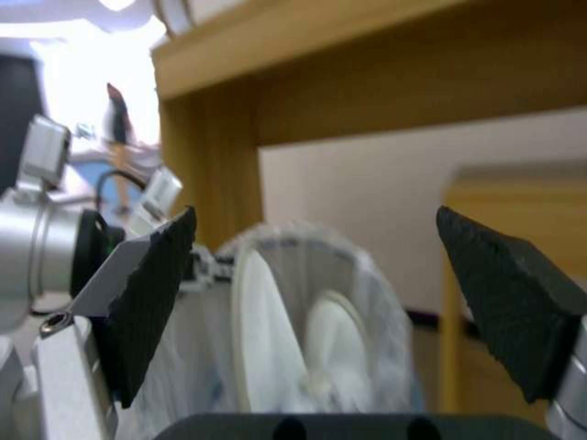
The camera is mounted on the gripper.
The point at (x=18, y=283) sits 0.252 metres from the camera.
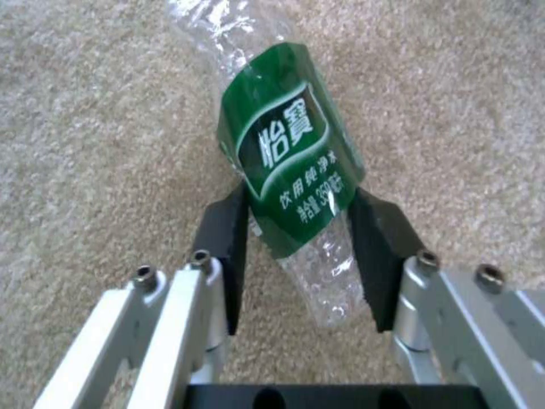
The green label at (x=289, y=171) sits 0.110 metres from the camera.
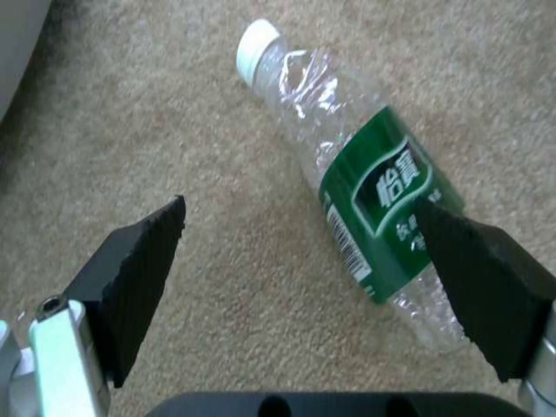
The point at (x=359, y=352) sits 0.166 metres from the camera.
